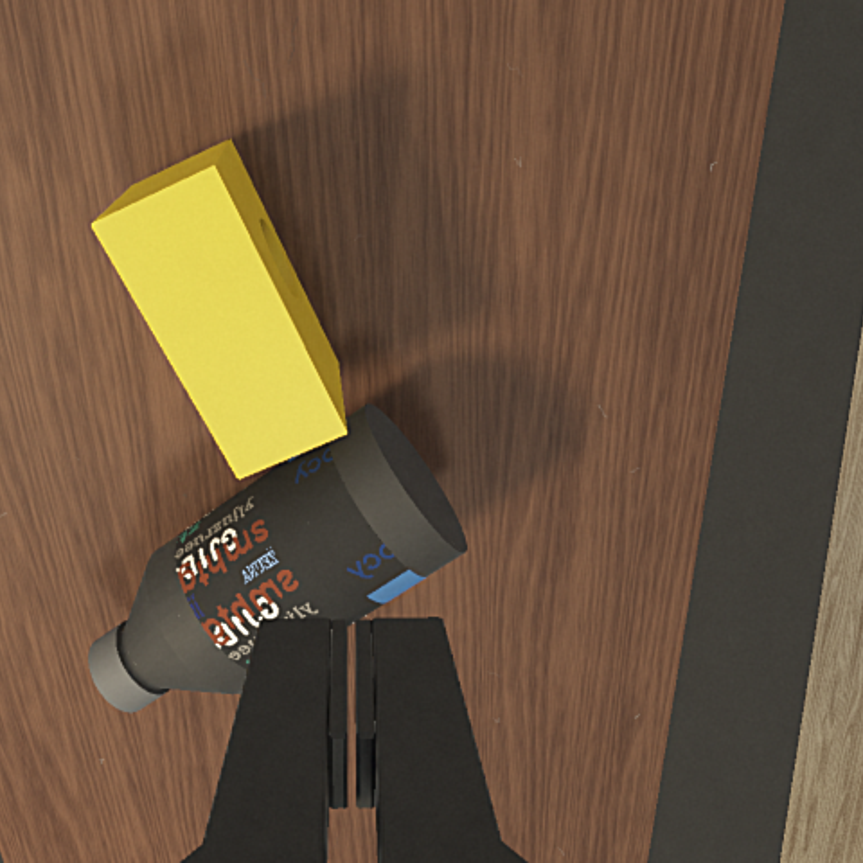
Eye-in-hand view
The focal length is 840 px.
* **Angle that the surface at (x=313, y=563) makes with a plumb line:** 71°
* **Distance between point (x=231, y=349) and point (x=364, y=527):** 68 millimetres
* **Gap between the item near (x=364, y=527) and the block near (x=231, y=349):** 9 millimetres
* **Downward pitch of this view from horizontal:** 63°
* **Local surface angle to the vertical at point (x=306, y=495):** 33°
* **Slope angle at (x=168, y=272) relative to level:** 0°
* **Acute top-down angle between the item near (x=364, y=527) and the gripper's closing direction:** 36°
